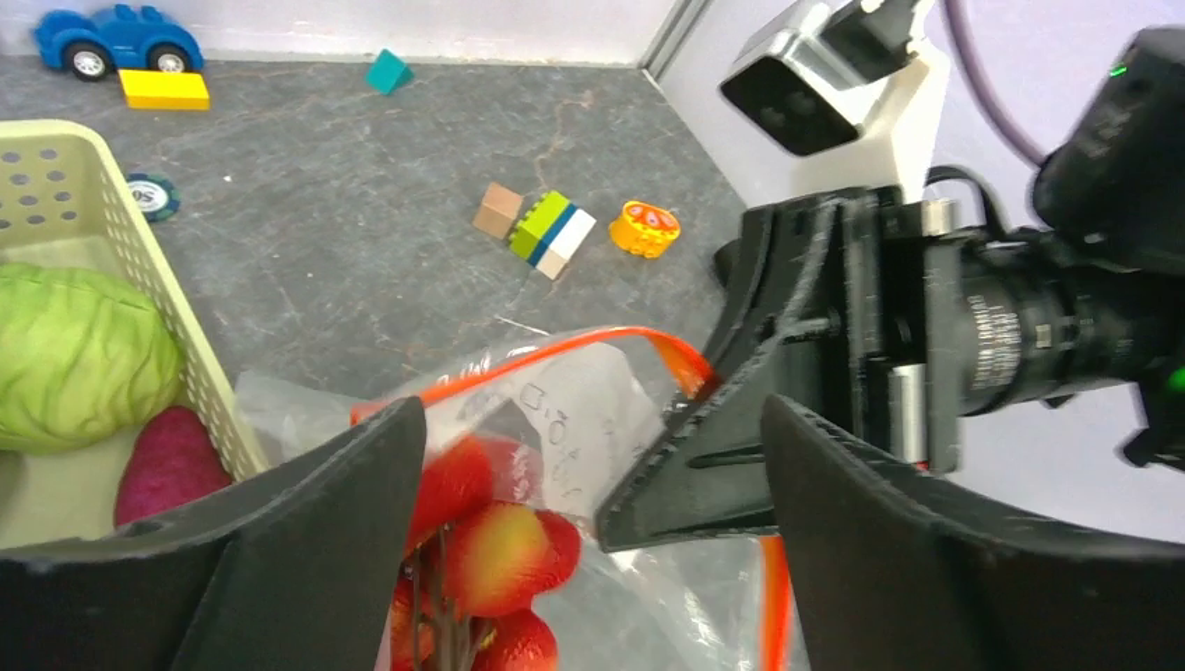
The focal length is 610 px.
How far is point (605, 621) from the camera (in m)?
0.40
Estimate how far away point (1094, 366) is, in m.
0.20
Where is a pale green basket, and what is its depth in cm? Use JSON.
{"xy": [84, 182], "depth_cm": 33.4}
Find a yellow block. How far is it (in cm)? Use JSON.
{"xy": [164, 90], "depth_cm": 43.5}
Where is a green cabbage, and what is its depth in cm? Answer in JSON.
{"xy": [77, 357], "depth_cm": 25.5}
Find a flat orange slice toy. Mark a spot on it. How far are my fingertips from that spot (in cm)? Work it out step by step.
Where the fingertips would meet: pixel (594, 412), depth ≈ 14.9 cm
Flat orange slice toy: pixel (644, 228), depth ≈ 58.0 cm
Forward = object depth - fingertip depth = 58.0 - 14.9 = 43.1 cm
Right of the fingertips ≈ 4.3 cm
Down from the fingertips ≈ -12.3 cm
Total distance = √(forward² + right² + down²) = √(43.1² + 4.3² + (-12.3)²) = 45.0 cm
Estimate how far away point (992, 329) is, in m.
0.18
